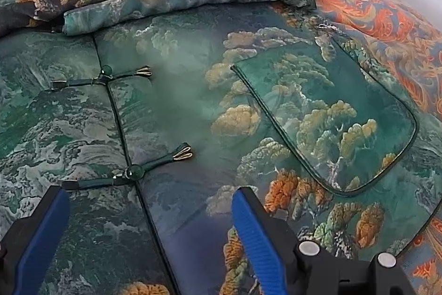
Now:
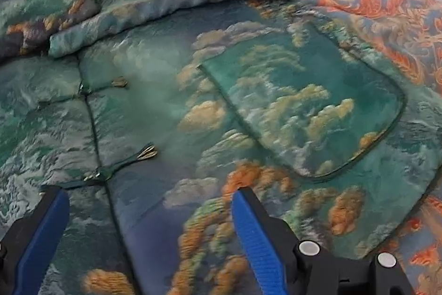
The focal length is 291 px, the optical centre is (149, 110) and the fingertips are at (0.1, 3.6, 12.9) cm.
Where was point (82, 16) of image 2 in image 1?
out of view
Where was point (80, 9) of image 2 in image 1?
out of view
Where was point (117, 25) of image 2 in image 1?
[141, 10]
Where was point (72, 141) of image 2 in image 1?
[94, 132]
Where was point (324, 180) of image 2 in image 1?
[352, 195]
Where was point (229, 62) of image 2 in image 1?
[262, 67]
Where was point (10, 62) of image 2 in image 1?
[17, 34]
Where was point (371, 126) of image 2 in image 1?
[390, 148]
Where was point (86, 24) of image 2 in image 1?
[107, 4]
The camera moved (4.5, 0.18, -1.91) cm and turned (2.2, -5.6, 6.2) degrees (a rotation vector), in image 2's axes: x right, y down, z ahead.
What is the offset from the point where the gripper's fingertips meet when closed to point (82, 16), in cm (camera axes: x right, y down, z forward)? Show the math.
Match in image 1: out of view, so can't triangulate
Depth ≈ 32.6 cm
Right of the camera ≈ -8.0 cm
Down from the camera ≈ -11.1 cm
From the fingertips = (right, down, depth) − fingertips = (-8.0, -11.1, 32.6) − (0.1, 3.6, 12.9) = (-8.1, -14.7, 19.7) cm
Would closing now pinch that exact spot? no
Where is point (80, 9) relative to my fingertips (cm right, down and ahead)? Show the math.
Match in image 1: out of view, so can't triangulate
Depth ≈ 32.6 cm
Right of the camera ≈ -8.2 cm
Down from the camera ≈ -12.0 cm
From the fingertips = (right, down, depth) − fingertips = (-8.2, -12.0, 32.6) − (0.1, 3.6, 12.9) = (-8.3, -15.6, 19.7) cm
Would closing now pinch that exact spot? no
